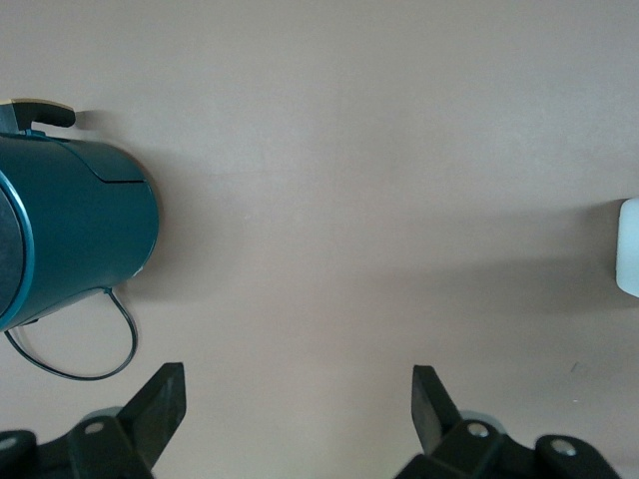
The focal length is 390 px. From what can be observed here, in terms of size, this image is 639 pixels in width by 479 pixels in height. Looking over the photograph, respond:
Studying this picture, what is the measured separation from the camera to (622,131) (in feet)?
1.807

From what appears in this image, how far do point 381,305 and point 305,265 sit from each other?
137 millimetres

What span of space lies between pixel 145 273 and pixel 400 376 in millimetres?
448

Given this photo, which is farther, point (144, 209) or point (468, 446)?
point (144, 209)

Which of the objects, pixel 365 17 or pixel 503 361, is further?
pixel 503 361

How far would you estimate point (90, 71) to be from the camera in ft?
1.904

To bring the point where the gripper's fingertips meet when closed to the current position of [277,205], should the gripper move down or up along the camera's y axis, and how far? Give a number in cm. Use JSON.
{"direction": "up", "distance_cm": 12.2}

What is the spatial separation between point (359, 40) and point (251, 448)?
0.680 metres

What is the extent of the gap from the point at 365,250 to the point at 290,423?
0.323 meters

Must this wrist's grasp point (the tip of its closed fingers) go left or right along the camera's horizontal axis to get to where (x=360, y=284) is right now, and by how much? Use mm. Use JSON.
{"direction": "right", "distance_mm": 70}

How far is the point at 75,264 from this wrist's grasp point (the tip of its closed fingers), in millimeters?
376

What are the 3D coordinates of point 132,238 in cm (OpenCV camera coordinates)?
(-26.5, -0.8, 53.6)

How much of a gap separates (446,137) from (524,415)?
465mm

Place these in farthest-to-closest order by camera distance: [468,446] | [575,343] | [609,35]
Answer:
[575,343]
[609,35]
[468,446]

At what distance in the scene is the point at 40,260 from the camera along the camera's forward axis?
0.374 meters

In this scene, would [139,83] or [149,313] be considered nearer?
[139,83]

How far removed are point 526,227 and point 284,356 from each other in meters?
0.429

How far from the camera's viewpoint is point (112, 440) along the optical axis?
0.326 feet

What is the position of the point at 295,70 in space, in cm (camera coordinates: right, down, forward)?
(-4.0, -25.4, 56.3)

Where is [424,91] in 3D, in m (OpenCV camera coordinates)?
(0.148, -0.221, 0.557)

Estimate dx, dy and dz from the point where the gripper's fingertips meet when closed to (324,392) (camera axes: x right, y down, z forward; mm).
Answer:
(14, 185, 476)

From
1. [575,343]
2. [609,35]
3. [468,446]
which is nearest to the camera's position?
[468,446]

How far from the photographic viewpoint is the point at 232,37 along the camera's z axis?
1.842ft

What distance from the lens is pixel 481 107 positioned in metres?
0.556

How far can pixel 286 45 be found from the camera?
55.9cm

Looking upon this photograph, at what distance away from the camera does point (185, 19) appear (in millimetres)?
561

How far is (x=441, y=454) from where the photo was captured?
3.71 inches
